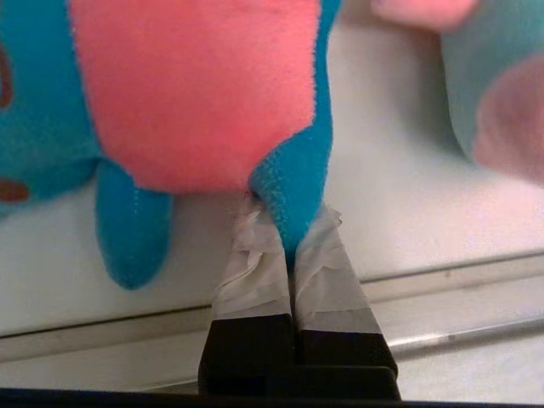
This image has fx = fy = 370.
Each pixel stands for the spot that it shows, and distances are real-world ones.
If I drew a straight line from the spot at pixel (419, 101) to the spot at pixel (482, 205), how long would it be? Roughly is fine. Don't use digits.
Six centimetres.
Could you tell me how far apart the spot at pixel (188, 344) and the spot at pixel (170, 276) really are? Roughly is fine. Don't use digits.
Three centimetres.
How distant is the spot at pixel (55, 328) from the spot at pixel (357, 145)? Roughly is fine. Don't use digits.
Seventeen centimetres.
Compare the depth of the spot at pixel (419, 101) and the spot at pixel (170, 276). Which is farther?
The spot at pixel (419, 101).
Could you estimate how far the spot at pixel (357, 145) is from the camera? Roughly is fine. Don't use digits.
Nineteen centimetres.
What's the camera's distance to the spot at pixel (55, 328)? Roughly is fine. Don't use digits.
Sixteen centimetres.
